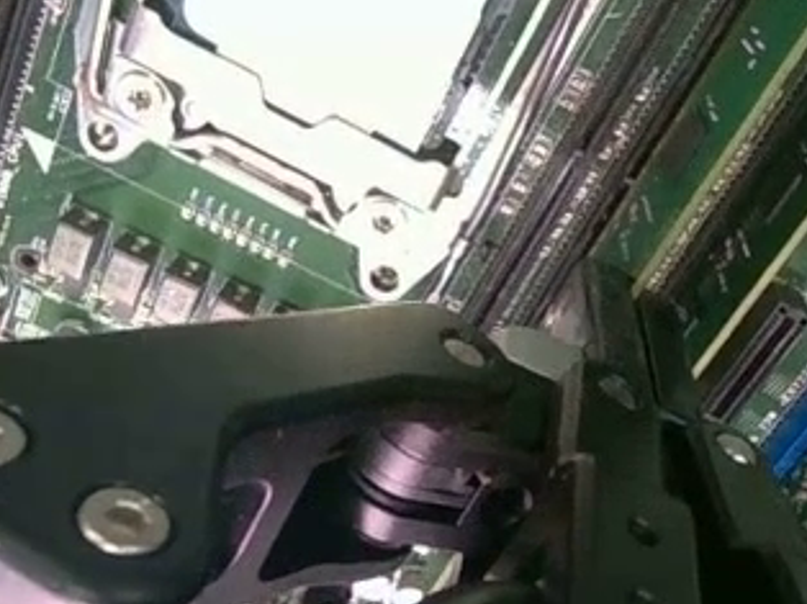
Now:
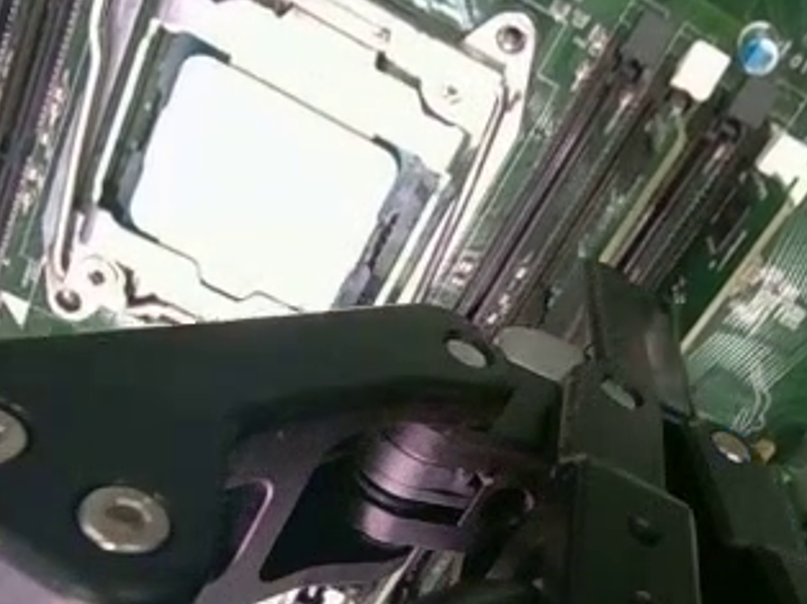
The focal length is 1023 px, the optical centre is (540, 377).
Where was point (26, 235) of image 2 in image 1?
[55, 53]
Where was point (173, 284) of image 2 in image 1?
[231, 106]
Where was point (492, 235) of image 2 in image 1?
[610, 47]
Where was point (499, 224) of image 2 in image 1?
[621, 34]
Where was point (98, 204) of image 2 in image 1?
[144, 4]
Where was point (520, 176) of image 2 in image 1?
out of view
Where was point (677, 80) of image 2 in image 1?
out of view
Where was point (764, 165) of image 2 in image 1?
out of view
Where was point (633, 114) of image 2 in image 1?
out of view
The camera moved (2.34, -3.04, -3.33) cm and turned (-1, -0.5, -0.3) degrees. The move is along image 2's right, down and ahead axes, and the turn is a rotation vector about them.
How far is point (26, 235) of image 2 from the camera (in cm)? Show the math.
Same point in image 1: (55, 53)
Lens distortion: small
Corrected for the turn = (55, 53) rotated by (1, 0.5, 0.3) degrees = (65, 32)
Disparity in y = 32 - 235 = -203 px
Pixels from centre = 32 - 377 = -345 px
Depth = (focal length * move down - pixels from centre * move ahead) / disparity = (1023 * (-3.04) - (-345) * (-3.33)) / (-203) = (-3109.92 - 1148.85) / (-203) = -4258.77 / (-203) = 21.0 cm
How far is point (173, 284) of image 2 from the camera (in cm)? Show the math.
Same point in image 1: (231, 106)
Lens distortion: small
Corrected for the turn = (231, 106) rotated by (1, 0.5, 0.3) degrees = (241, 86)
Disparity in y = 86 - 284 = -198 px
Pixels from centre = 86 - 377 = -291 px
Depth = (focal length * move down - pixels from centre * move ahead) / disparity = (1023 * (-3.04) - (-291) * (-3.33)) / (-198) = (-3109.92 - 969.03) / (-198) = -4078.95 / (-198) = 20.6 cm
